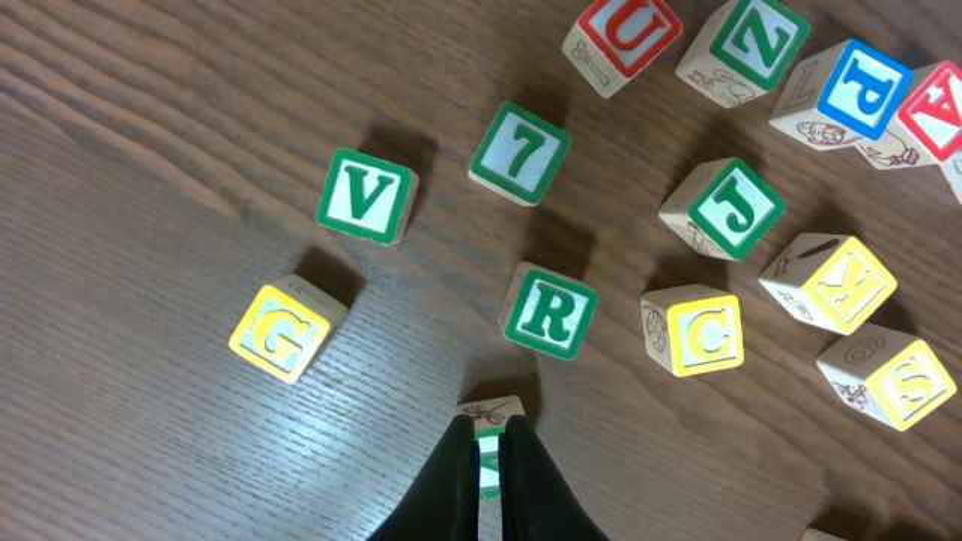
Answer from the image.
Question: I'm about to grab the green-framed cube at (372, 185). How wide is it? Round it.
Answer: It's about 3 cm across.

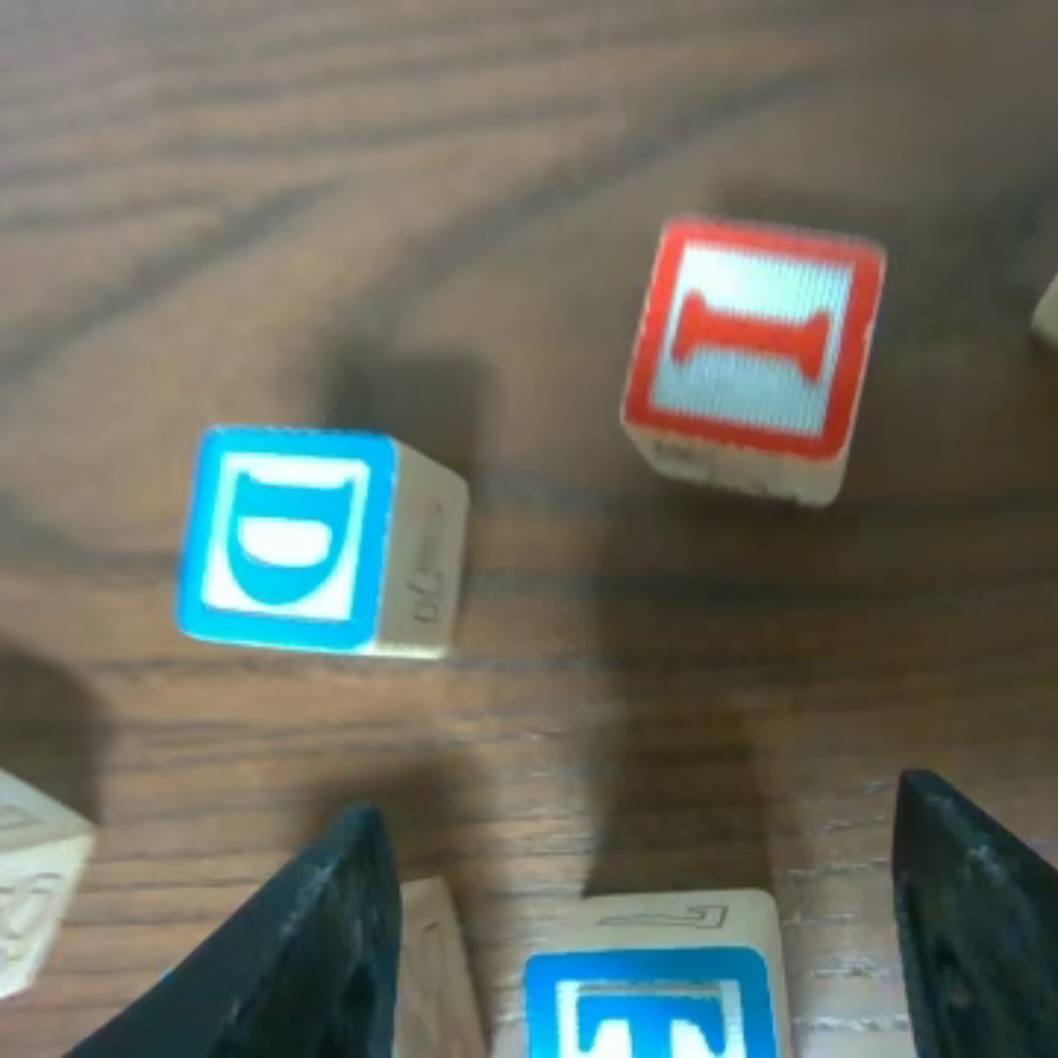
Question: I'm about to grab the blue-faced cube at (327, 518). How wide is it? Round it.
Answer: It's about 4 cm across.

